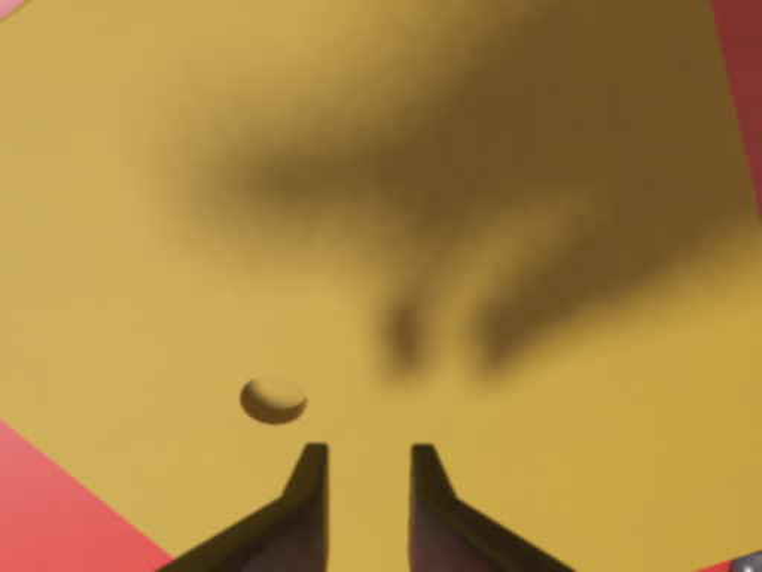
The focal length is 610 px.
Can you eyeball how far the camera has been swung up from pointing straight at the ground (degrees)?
~32°

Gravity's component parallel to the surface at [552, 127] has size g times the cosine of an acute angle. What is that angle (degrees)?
~90°

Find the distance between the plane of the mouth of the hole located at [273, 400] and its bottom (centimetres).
~0.5 cm

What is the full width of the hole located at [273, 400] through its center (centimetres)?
~1.4 cm

